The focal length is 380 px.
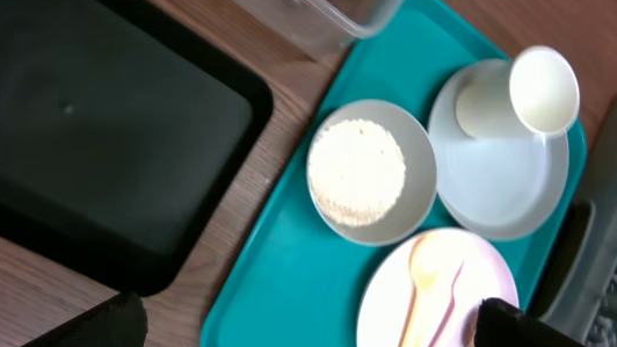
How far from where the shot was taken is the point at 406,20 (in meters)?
0.381

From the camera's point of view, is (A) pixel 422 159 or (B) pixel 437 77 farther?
(B) pixel 437 77

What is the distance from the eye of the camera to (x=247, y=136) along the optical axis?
1.074 ft

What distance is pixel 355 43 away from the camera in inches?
14.34

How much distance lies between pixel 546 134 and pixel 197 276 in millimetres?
317

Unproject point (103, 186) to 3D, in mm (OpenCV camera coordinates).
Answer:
(-159, 10, 293)

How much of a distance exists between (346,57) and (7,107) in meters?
0.278

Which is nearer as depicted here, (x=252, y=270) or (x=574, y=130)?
(x=252, y=270)

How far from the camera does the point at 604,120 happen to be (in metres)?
0.466

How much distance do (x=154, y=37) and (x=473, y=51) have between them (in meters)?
0.317

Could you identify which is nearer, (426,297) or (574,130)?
(426,297)

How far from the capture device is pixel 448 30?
1.291 feet

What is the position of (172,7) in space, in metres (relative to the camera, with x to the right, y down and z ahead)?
(-0.114, -0.139, 0.317)

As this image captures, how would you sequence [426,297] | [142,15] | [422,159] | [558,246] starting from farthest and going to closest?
[558,246]
[426,297]
[422,159]
[142,15]

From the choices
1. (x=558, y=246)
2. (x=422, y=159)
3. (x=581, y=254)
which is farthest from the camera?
(x=558, y=246)

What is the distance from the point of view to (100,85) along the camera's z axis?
295 mm

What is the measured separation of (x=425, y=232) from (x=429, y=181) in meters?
0.052

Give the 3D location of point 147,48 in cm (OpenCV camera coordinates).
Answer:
(-13.0, -10.1, 30.6)

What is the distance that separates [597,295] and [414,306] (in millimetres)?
181

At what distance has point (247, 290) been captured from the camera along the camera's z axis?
324 millimetres

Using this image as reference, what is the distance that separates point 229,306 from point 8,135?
8.34 inches

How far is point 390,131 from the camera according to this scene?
1.149ft

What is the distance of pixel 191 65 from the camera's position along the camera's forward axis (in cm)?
31.6
